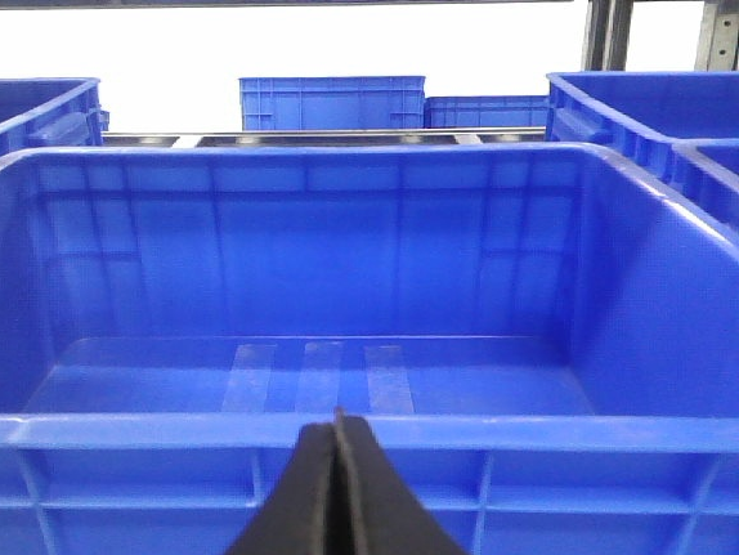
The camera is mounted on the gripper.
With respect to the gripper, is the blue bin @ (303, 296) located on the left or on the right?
Easy: left.
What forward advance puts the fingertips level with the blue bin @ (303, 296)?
Around 36.0 centimeters to go.
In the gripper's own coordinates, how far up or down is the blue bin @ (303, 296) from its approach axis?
Move 10.2 centimeters down.
